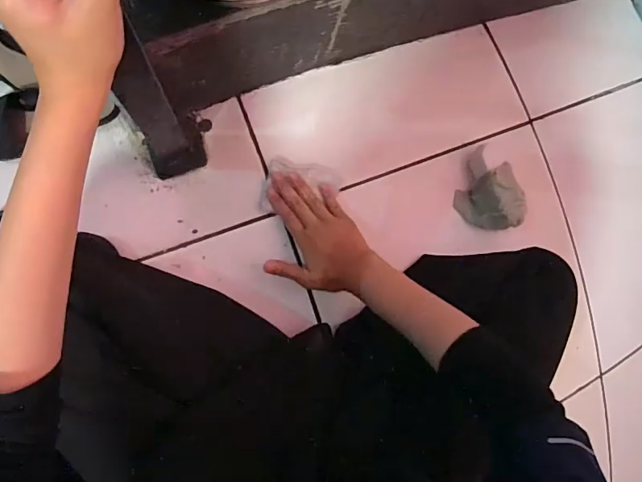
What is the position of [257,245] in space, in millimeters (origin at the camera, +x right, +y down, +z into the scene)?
(-78, 5, 614)

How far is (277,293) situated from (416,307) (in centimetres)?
19.7

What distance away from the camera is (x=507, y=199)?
61.4 cm

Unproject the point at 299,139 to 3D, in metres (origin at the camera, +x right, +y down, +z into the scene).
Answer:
(-0.026, -0.130, 0.635)

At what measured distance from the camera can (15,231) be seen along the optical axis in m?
0.231

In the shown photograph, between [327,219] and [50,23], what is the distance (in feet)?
1.377

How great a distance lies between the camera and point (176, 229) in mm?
602

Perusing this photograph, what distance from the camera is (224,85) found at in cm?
58.7

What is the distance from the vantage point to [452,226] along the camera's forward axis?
2.126ft

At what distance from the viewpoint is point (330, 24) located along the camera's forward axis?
53.0 centimetres

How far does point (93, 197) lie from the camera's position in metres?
0.590

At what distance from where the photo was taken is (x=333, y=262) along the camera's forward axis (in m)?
0.561

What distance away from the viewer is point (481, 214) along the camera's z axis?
0.653 meters

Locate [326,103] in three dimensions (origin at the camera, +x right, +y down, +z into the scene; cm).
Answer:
(1.1, -17.9, 64.3)
